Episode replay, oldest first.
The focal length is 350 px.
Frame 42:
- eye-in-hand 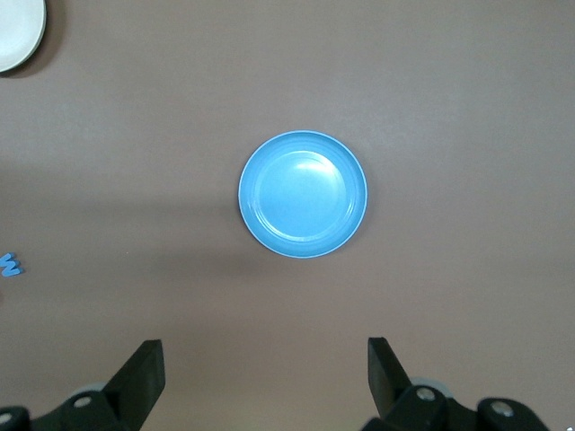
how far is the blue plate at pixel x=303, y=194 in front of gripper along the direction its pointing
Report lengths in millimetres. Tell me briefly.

397 mm more.

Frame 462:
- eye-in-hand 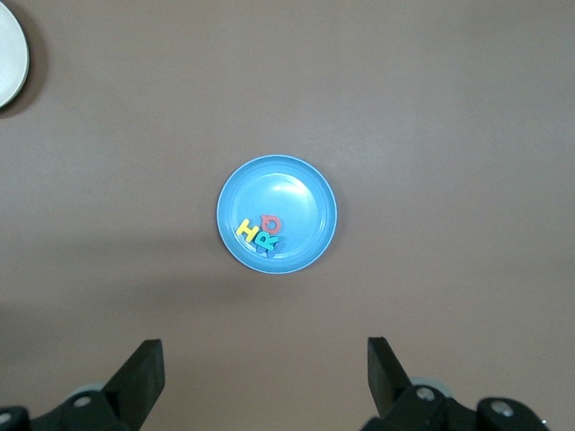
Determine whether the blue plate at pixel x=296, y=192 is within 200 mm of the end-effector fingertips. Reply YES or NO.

NO

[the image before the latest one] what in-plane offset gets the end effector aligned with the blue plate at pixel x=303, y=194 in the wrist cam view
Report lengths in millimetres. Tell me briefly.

Move the gripper 36 mm right and 50 mm up.

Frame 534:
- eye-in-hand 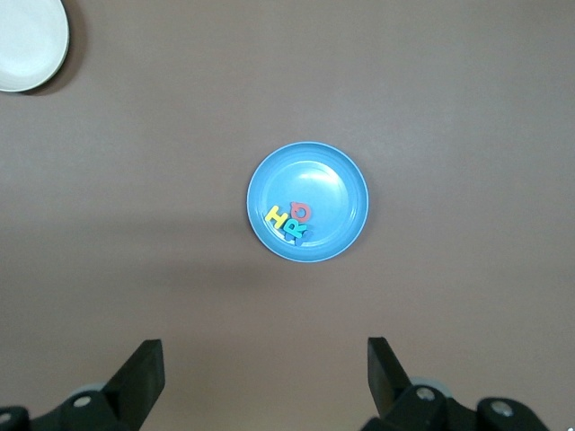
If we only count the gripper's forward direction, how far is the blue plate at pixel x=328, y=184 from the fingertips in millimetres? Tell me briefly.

424 mm.

